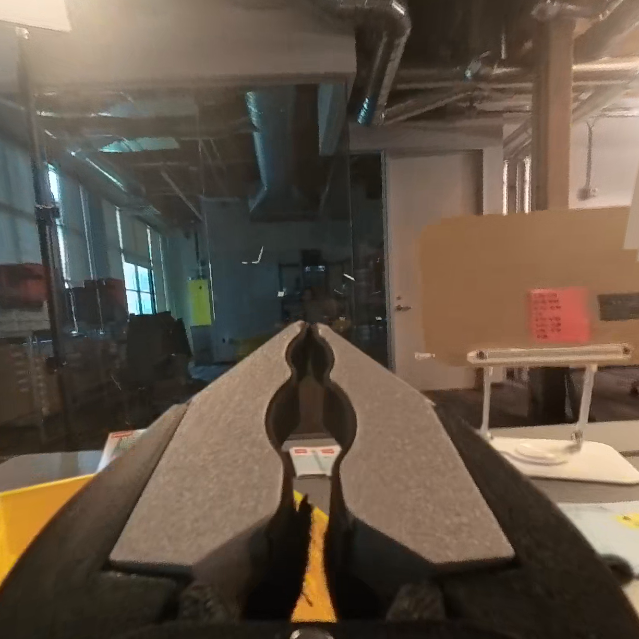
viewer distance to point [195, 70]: 9.4 ft.
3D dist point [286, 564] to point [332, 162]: 14.9 ft.
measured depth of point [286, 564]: 0.9 ft.
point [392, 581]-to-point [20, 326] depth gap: 10.8 ft.
